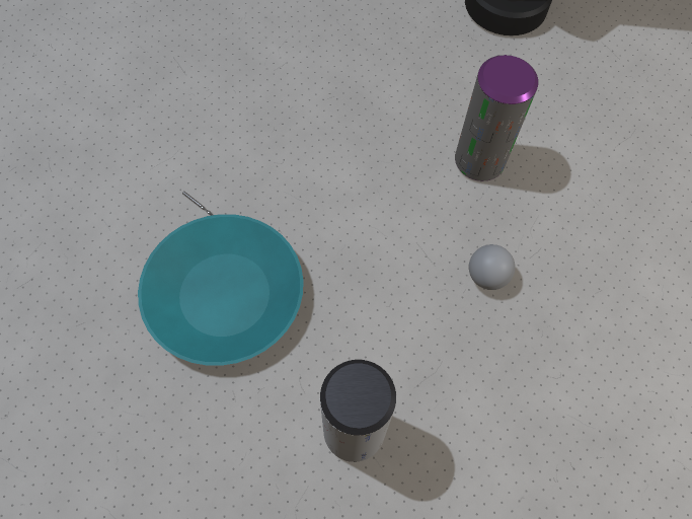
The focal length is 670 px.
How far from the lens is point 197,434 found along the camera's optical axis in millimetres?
580

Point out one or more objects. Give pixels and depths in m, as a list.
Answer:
- can (494, 116): 0.589 m
- ball (491, 267): 0.604 m
- plate (220, 289): 0.632 m

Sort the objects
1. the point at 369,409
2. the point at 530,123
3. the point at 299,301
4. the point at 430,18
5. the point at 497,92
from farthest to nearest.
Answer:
the point at 430,18, the point at 530,123, the point at 299,301, the point at 497,92, the point at 369,409

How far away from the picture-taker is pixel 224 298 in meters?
0.628

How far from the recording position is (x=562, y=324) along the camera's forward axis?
2.049 feet

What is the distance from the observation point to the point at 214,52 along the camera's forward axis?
2.477ft

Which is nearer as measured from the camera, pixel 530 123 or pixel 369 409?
pixel 369 409

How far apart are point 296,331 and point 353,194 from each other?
0.511 feet

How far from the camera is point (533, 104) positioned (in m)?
0.731

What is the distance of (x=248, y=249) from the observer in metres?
0.645

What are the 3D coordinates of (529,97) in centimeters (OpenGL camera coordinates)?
(15.7, 13.8, -57.3)

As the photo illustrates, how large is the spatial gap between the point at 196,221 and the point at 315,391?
0.643 feet

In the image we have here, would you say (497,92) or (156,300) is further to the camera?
(156,300)

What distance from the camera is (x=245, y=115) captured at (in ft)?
2.363

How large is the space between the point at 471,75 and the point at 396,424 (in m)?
0.396

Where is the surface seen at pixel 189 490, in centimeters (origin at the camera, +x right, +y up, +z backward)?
(-13.0, -19.2, -56.1)

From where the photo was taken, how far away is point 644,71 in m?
0.753

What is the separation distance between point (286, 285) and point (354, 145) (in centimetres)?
17.7
